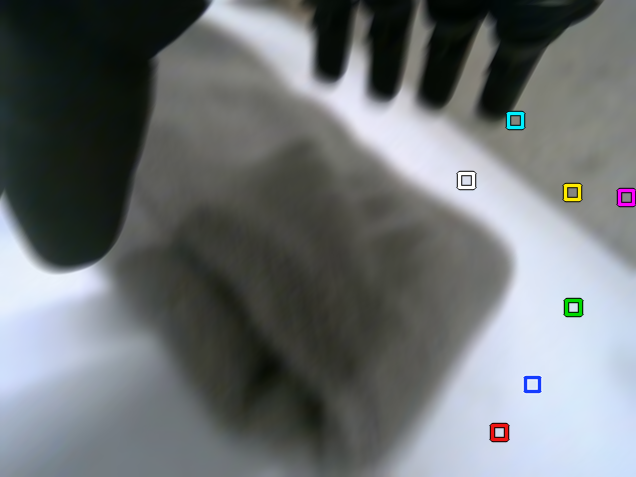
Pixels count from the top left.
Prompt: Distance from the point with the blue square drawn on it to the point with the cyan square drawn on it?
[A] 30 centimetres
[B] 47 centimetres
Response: B

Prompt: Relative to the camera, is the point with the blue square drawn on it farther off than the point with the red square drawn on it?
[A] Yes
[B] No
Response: A

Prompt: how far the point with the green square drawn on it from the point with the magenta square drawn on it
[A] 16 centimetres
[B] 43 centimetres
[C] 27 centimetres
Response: C

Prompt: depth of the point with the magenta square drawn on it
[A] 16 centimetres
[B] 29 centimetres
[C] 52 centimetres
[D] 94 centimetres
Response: C

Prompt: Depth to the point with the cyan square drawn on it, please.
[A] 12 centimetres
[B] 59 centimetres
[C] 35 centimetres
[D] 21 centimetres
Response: B

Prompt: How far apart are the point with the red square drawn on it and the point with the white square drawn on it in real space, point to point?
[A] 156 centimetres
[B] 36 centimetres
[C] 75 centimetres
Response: B

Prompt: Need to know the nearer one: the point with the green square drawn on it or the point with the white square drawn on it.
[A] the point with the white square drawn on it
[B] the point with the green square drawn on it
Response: B

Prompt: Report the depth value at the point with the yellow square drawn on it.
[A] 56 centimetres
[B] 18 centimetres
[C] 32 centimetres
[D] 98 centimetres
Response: A

